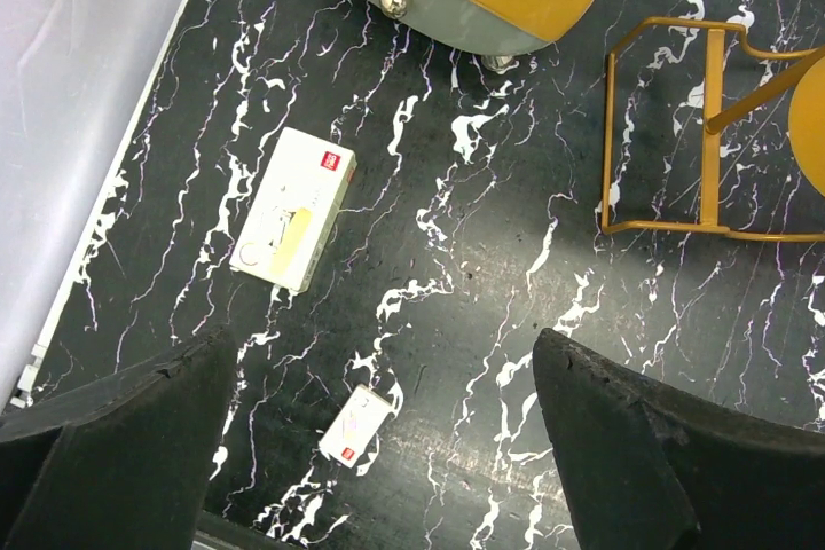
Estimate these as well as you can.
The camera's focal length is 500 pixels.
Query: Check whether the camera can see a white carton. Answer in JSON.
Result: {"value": true}
